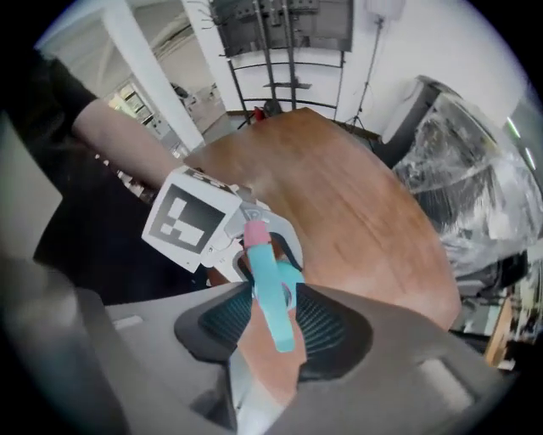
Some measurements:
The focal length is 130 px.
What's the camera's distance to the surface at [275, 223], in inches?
Approximately 6.2 in.
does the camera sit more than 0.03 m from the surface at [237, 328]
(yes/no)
yes
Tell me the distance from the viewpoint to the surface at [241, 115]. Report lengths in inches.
Roughly 66.9 in.
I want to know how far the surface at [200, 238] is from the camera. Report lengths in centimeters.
Roughly 10.4 cm.
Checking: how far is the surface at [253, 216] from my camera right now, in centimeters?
That's 14.0 cm.
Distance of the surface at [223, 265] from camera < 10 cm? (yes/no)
no
